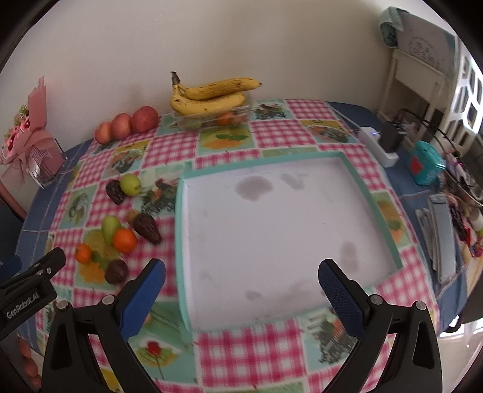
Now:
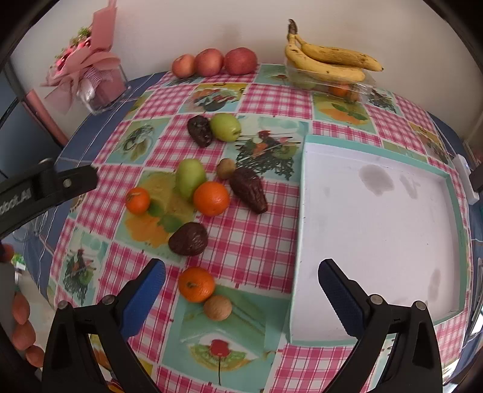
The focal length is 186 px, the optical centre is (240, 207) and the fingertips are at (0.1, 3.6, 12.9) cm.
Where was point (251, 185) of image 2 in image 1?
[145, 225]
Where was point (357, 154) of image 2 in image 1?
[230, 173]
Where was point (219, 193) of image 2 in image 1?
[127, 236]
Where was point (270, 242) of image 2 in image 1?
[168, 262]
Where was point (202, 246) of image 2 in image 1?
[124, 274]
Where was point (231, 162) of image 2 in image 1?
[134, 211]
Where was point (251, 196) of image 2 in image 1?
[147, 232]
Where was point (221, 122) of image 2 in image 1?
[125, 182]
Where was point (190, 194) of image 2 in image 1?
[111, 241]
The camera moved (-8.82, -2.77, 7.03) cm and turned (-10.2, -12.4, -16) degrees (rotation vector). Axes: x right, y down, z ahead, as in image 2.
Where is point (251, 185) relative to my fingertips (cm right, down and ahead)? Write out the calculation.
Same point in image 1: (145, 225)
Lens distortion: too large to triangulate
Depth by eye ≈ 18.9 cm
Right of the camera = (x - centre x) * depth / focal length = (251 - 240) * 18.9 / 186 = 1.1 cm
Down from the camera = (y - centre y) * depth / focal length = (185 - 207) * 18.9 / 186 = -2.2 cm
From the fingertips = (right, down, depth) - fingertips = (1.1, -2.2, 18.9) - (0.1, 3.6, 12.9) = (1.0, -5.8, 6.0) cm
If I closed now, would that point be between the fingertips? no
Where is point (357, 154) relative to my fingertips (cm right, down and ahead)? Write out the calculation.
Same point in image 1: (230, 173)
Lens distortion: too large to triangulate
Depth by eye ≈ 20.6 cm
Right of the camera ≈ 15.6 cm
Down from the camera ≈ -7.2 cm
From the fingertips = (right, down, depth) - fingertips = (15.6, -7.2, 20.6) - (0.1, 3.6, 12.9) = (15.5, -10.8, 7.7) cm
If I closed now, would that point be between the fingertips? no
